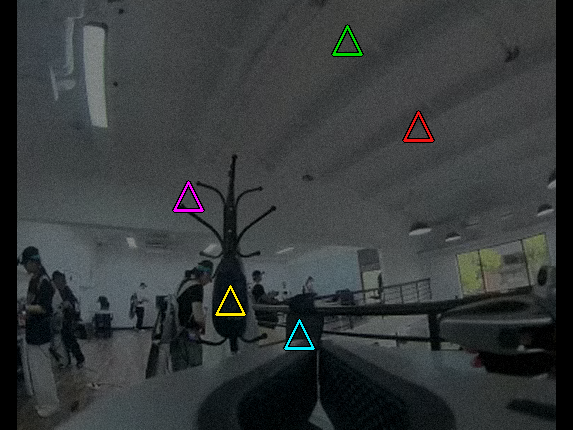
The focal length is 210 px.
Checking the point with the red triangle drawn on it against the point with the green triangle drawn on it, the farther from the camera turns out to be the point with the red triangle drawn on it.
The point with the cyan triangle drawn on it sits 5.2 feet from the camera.
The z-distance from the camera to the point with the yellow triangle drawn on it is 2.1 feet.
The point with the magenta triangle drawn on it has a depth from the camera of 11.1 feet.
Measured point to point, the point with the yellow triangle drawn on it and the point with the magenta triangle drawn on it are 10.3 feet apart.
